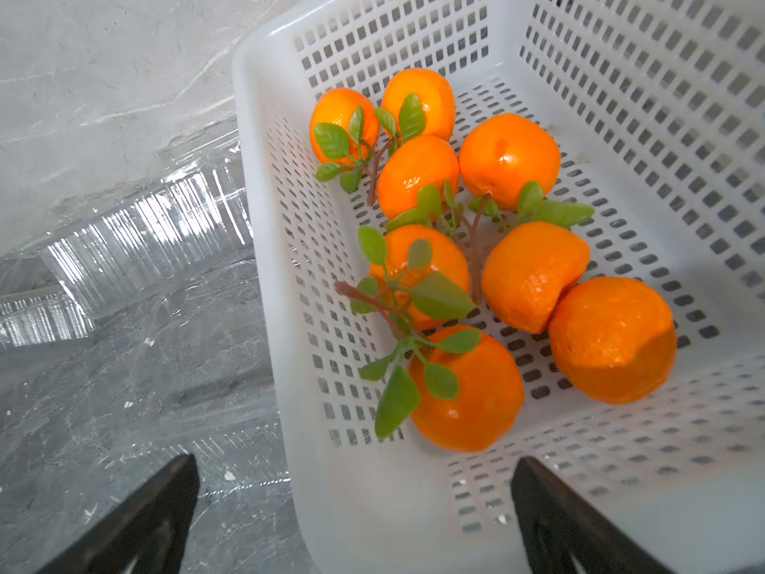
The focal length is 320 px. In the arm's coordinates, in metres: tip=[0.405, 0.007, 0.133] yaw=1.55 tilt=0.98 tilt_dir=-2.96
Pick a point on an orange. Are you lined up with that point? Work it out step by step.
Orange: pixel (610, 331)
Spot straight below the gripper: (396, 472)
Offset right in the image ≈ 0.102 m
Offset up in the image ≈ 0.055 m
Image right, in the arm's axes = (cos(yaw), sin(yaw)) = (cos(1.55), sin(1.55)) = (0.021, 1.000)
Image up, in the arm's axes = (-sin(yaw), cos(yaw)) = (-1.000, 0.021)
Move = offset right × image right + offset up × image up = 0.102 × (0.021, 1.000) + 0.055 × (-1.000, 0.021) = (-0.053, 0.103) m
Target = tip + move = (0.405, 0.007) + (-0.053, 0.103) = (0.352, 0.110) m
Length of the move = √((-0.053)² + 0.103²) = 0.116 m
Lined up (within 0.02 m)? 0.116 ≥ 0.02, so no
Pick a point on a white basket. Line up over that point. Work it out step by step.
White basket: pixel (683, 104)
Spot straight below the gripper: (396, 472)
Offset right in the image ≈ 0.171 m
Offset up in the image ≈ 0.172 m
Image right, in the arm's axes = (cos(yaw), sin(yaw)) = (cos(1.55), sin(1.55)) = (0.021, 1.000)
Image up, in the arm's axes = (-sin(yaw), cos(yaw)) = (-1.000, 0.021)
Move = offset right × image right + offset up × image up = 0.171 × (0.021, 1.000) + 0.172 × (-1.000, 0.021) = (-0.168, 0.175) m
Target = tip + move = (0.405, 0.007) + (-0.168, 0.175) = (0.237, 0.182) m
Length of the move = √((-0.168)² + 0.175²) = 0.243 m
Lined up to begin with (within 0.02 m)? 0.243 ≥ 0.02, so no
